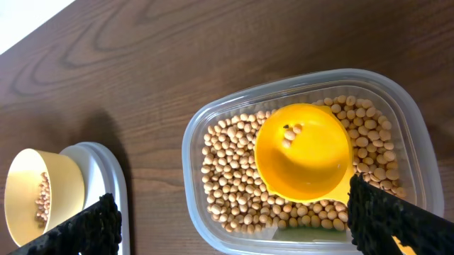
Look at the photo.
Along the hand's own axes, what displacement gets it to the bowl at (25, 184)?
left by 27.5 cm; down by 13.1 cm; forward by 17.7 cm
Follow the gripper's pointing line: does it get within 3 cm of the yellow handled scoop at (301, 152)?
no
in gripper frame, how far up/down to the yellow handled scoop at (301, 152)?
down by 2.0 cm
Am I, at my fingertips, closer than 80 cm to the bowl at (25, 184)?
yes
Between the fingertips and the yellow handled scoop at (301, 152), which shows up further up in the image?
the yellow handled scoop at (301, 152)
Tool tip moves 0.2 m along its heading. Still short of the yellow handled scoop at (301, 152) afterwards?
no
